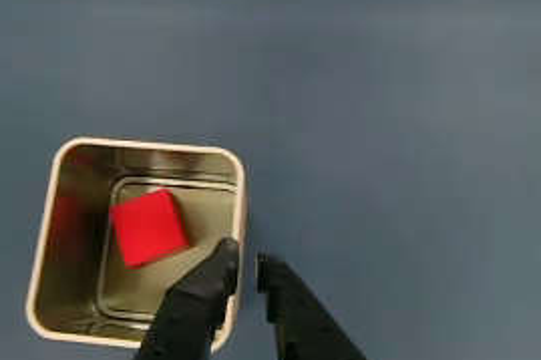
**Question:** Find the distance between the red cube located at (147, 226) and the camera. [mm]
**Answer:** Approx. 255 millimetres.

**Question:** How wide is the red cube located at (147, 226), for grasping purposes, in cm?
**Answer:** Approx. 3.5 centimetres.

